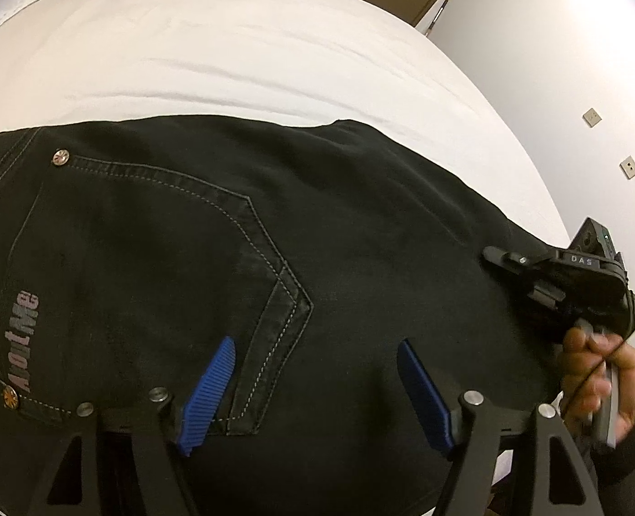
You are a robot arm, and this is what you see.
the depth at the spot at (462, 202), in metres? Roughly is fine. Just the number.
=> 0.23
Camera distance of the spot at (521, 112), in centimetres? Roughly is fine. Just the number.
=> 126
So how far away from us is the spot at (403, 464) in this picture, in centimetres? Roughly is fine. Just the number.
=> 12
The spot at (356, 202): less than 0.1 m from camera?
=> No.
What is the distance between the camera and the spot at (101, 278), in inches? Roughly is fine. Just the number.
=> 4
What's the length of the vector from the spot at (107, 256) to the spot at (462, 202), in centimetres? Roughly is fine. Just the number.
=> 27
